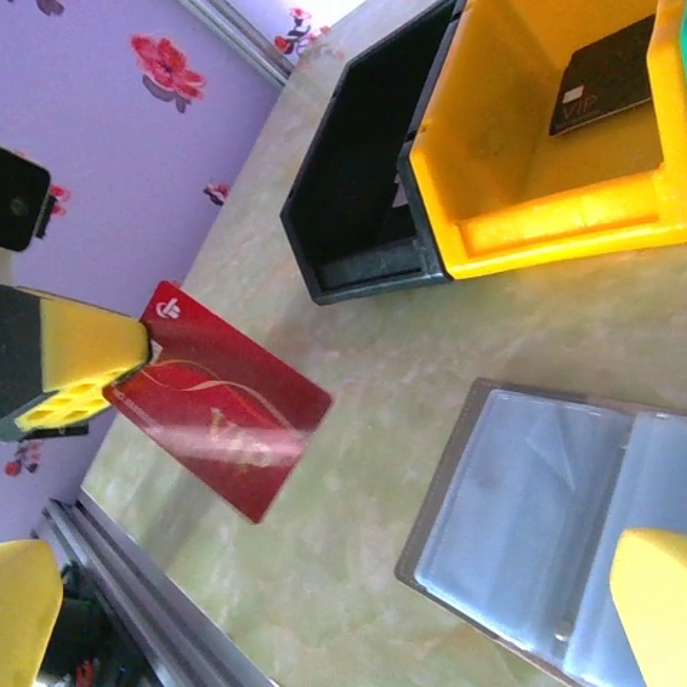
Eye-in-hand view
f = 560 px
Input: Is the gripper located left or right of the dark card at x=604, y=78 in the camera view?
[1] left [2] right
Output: [1]
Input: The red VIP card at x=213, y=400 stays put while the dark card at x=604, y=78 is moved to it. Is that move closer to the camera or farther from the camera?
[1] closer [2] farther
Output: [1]
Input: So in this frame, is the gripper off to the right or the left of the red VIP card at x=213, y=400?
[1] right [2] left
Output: [1]
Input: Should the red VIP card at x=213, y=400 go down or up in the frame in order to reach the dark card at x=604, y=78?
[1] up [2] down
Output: [1]
